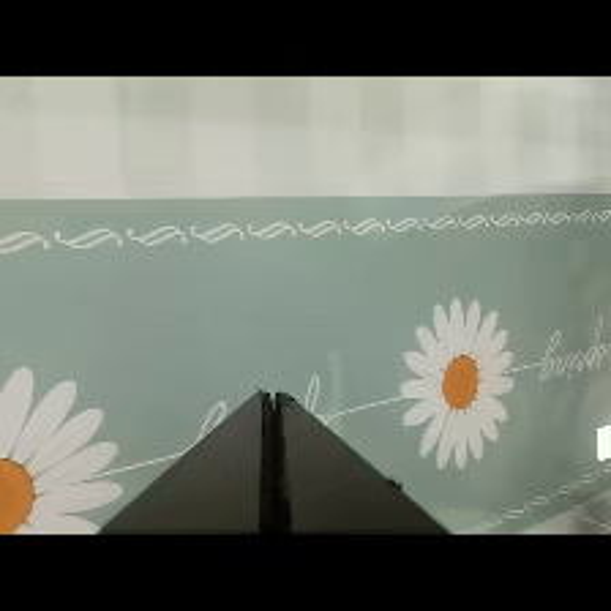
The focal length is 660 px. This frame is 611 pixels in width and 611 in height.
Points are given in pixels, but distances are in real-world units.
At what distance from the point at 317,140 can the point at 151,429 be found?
0.190 meters

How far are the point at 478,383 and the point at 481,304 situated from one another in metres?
0.057

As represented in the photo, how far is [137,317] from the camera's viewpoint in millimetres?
322

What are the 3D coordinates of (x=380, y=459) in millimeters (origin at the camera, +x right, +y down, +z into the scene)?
(61, 91, 416)

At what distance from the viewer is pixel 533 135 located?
0.497 meters

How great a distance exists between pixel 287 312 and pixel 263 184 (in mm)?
73

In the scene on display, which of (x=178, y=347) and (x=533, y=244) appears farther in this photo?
(x=533, y=244)

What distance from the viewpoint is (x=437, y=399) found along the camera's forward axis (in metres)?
0.445

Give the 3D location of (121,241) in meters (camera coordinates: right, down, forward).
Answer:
(-0.079, -0.036, 0.317)

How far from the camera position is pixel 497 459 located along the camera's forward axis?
48.5 centimetres

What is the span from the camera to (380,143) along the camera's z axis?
16.16 inches

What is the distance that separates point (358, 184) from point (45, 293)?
0.653ft

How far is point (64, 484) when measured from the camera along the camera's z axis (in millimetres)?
303

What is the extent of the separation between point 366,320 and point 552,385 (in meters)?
0.205

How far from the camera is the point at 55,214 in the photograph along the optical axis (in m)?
0.299

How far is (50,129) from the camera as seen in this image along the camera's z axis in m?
0.297

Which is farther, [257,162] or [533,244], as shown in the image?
[533,244]

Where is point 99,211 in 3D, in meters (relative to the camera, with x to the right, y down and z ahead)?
(-0.088, -0.050, 0.311)

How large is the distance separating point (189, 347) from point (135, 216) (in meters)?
0.072

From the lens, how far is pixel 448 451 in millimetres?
453

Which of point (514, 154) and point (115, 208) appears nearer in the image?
point (115, 208)
